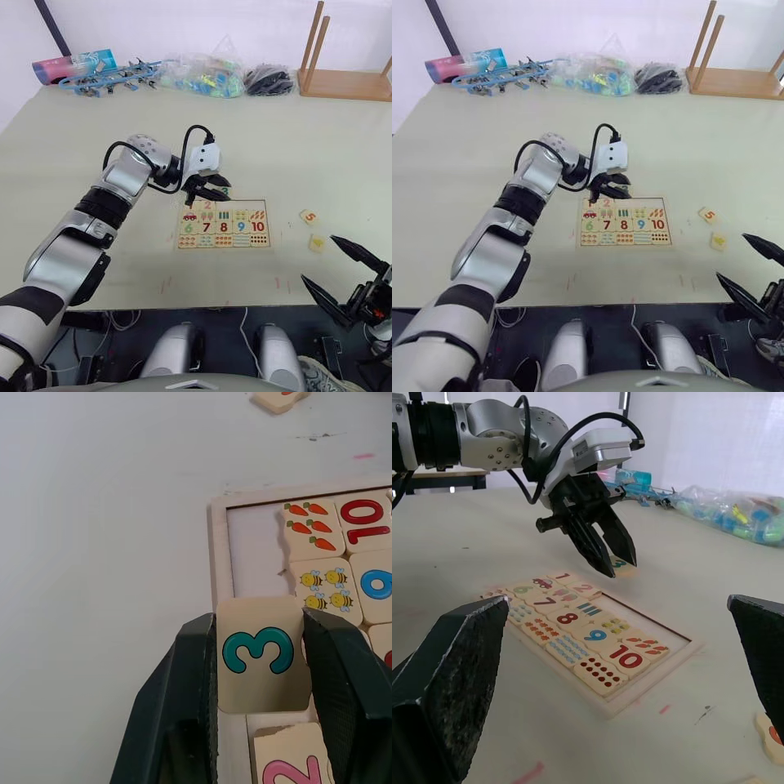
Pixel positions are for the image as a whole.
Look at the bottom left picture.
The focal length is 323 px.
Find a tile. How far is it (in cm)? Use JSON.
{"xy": [262, 662], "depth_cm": 9.4}
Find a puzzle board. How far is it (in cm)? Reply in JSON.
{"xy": [219, 535], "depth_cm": 17.1}
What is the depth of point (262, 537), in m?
0.17
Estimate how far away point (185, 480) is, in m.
0.19
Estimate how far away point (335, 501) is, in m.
0.17
